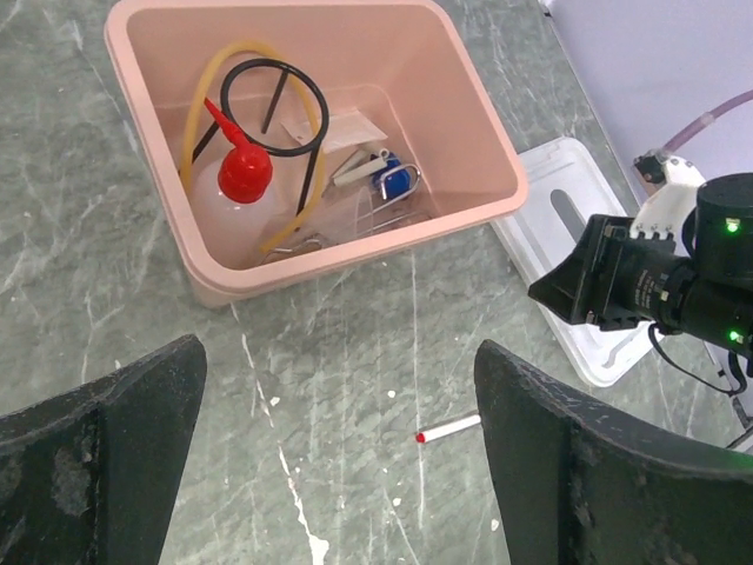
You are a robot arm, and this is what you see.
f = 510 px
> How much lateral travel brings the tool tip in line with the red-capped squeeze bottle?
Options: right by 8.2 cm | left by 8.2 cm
left by 8.2 cm
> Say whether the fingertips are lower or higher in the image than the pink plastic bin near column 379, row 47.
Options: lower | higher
lower
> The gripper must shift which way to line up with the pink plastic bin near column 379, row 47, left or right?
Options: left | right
right
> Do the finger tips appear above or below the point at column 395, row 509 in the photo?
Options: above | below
above
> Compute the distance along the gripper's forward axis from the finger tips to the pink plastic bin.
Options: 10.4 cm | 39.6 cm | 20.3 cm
39.6 cm
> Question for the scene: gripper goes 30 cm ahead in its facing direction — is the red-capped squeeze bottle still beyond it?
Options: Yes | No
No
